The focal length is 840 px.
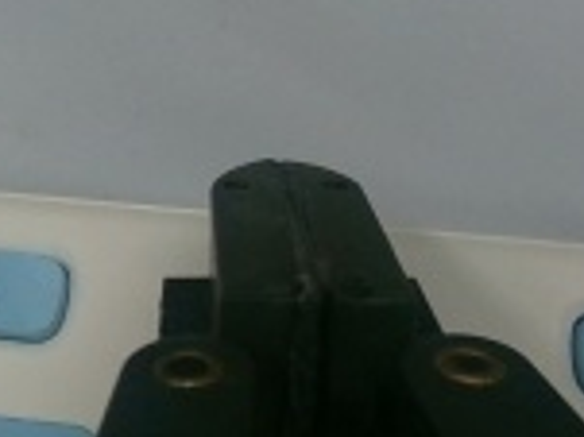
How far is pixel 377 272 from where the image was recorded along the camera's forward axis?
82 millimetres

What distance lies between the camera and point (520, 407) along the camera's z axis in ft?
0.227

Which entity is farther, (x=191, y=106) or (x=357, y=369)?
(x=191, y=106)

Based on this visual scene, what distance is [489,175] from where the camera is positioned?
0.153 m

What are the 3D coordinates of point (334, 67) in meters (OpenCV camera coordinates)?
(0.008, -0.029, 0.161)

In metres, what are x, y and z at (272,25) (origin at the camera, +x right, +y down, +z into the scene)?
(-0.004, -0.038, 0.164)

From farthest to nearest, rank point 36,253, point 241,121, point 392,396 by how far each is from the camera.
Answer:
point 241,121
point 36,253
point 392,396

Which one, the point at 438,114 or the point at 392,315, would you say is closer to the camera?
the point at 392,315

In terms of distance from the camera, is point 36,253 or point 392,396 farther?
point 36,253

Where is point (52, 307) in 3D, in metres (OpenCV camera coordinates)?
(-0.032, 0.012, 0.108)

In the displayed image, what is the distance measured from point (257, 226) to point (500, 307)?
39 millimetres

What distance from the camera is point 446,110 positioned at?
0.158 metres

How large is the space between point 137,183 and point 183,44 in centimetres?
3.1

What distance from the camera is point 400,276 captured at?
0.082 meters

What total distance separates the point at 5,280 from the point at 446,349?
2.42 inches

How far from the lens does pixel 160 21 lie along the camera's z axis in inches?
6.45

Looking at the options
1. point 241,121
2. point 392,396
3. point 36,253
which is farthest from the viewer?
point 241,121

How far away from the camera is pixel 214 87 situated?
6.23 inches

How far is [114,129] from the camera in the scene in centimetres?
15.4

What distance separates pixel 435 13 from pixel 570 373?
3.26 inches

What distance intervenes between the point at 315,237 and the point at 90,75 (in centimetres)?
8.6

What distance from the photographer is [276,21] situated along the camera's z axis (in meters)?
0.165
